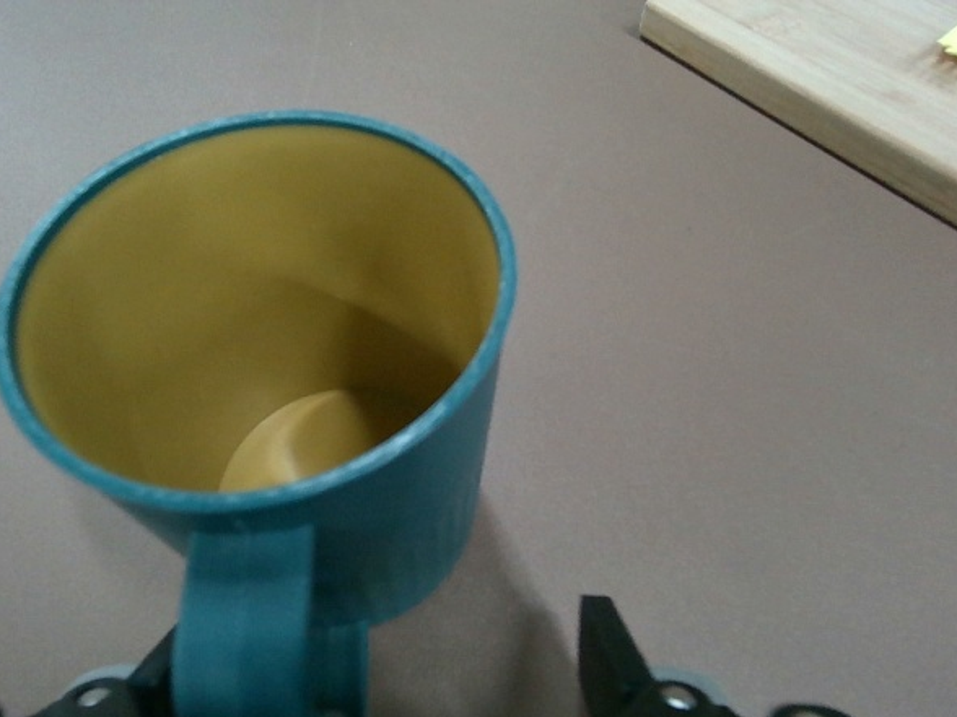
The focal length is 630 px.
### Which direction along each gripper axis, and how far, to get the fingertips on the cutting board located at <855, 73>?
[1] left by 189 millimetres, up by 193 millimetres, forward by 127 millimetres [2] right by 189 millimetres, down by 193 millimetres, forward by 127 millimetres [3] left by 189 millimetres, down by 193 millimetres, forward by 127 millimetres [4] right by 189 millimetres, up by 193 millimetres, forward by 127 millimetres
[4]

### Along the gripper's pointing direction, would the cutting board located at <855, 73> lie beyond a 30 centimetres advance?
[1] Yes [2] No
[2]

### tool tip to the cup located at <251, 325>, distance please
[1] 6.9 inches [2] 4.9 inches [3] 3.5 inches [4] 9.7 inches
[3]

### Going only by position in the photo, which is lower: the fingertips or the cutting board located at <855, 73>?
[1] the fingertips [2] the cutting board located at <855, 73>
[1]

